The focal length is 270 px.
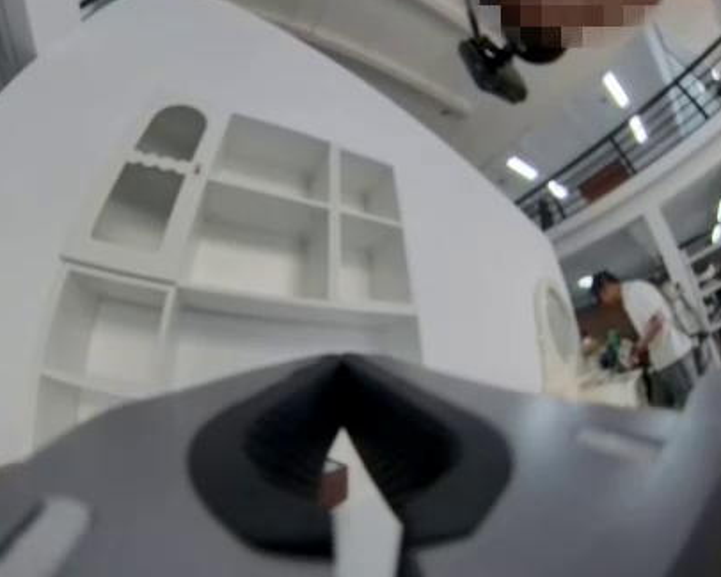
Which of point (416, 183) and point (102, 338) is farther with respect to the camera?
point (416, 183)

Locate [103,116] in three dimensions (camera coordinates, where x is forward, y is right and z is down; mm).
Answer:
(649, -1051, -637)

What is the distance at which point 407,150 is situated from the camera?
155.2 centimetres

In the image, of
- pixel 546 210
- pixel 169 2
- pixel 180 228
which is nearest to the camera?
pixel 180 228

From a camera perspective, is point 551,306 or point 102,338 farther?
point 551,306

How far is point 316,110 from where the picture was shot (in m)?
1.249

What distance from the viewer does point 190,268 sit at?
721mm

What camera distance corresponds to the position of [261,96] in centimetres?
108.4

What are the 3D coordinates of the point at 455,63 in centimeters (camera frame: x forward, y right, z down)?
(409.7, 209.8, -447.9)

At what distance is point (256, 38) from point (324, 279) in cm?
183.0

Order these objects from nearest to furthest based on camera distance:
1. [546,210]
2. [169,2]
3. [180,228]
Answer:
[180,228] < [169,2] < [546,210]

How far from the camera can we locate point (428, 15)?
3186mm

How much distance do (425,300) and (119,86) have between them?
5.688 feet

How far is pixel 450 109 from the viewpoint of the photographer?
509.7cm

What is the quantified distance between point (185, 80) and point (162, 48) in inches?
14.17

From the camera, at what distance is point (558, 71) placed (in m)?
3.630

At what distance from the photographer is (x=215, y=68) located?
0.989 meters

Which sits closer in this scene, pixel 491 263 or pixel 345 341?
pixel 345 341

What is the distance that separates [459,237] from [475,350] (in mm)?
636

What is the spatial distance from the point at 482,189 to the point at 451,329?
1.260 meters

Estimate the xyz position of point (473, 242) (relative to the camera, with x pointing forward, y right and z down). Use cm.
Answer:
(156.3, 69.0, -26.0)

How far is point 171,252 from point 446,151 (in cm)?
196.1

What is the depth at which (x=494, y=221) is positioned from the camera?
1.811 metres
